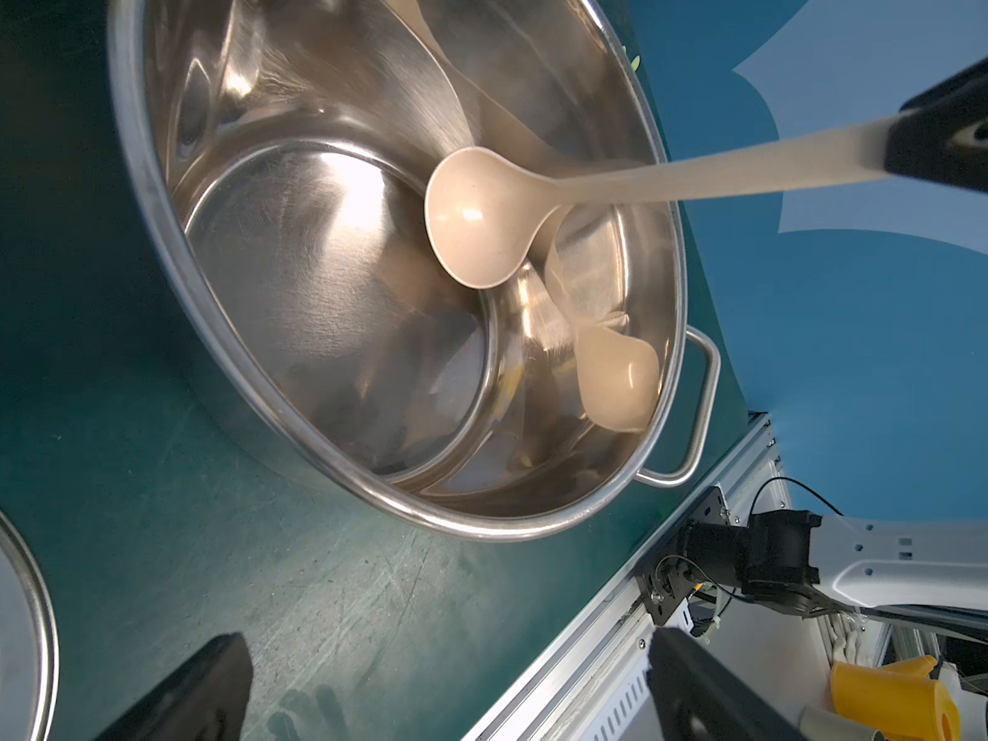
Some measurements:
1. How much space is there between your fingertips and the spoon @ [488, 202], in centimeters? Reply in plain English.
Straight-line range from the fingertips to the spoon @ [488, 202]: 26.3 cm.
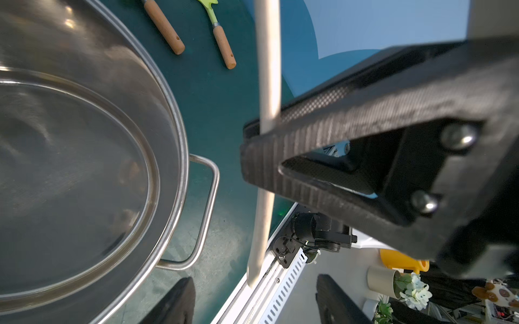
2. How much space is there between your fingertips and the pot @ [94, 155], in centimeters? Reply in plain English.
Straight-line range from the fingertips to the pot @ [94, 155]: 28.3 cm.
